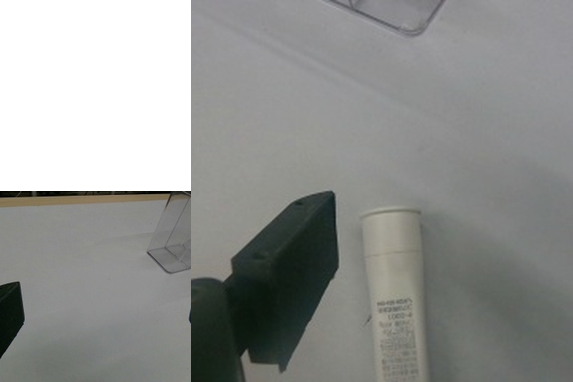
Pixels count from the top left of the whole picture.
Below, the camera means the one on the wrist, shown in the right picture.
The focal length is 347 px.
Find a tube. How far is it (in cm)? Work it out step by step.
Position in the image: (392, 287)
Edge pixels: (369, 296), (424, 293)
Span in pixels = √((424 − 369)² + (296 − 293)²) = 55 px
Actual span ≈ 2.1 cm
Depth = focal length × actual span / span in pixels = 347 × 2.1 / 55 = 13.2 cm
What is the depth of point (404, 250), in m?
0.14
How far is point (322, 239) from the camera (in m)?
0.09
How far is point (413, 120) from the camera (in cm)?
17.5
